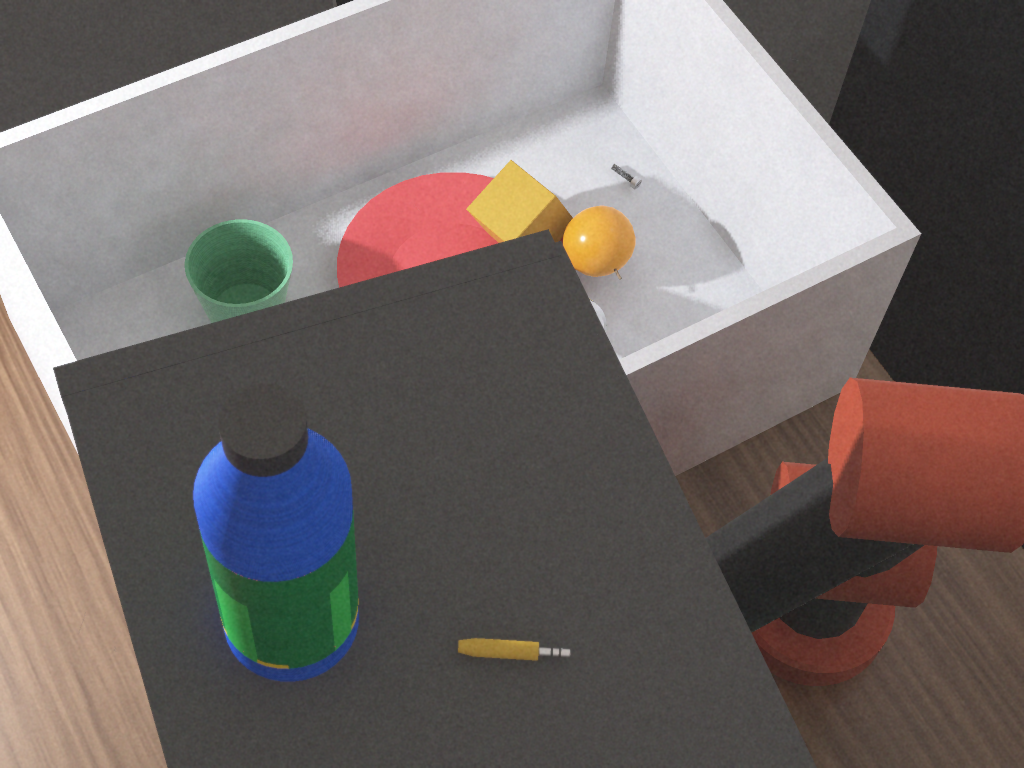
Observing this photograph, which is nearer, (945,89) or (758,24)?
(945,89)

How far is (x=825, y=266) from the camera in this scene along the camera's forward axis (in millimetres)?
1196

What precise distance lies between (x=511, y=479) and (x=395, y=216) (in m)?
0.736

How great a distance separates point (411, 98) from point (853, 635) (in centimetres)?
58.7

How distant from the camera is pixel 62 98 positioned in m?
2.304

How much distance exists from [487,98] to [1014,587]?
0.622m

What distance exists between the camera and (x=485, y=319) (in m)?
0.793

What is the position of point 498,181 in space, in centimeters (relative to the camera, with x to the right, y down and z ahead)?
(-1.2, -17.3, 140.4)

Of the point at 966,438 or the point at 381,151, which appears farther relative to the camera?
the point at 381,151

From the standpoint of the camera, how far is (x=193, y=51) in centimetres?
236.2

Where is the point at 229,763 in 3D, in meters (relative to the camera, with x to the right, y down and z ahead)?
(-0.116, 0.156, 0.673)

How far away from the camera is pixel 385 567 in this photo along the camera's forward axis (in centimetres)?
72.2

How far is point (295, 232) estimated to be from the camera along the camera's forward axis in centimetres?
145.2

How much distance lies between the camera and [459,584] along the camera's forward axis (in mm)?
720

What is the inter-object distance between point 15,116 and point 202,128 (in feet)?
3.547

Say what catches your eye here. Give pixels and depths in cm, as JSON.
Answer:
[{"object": "block", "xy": [518, 206], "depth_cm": 139.0}, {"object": "cup", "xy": [238, 268], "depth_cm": 140.1}]

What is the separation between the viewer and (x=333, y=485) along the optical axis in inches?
23.41

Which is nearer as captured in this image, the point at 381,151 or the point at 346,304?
the point at 346,304
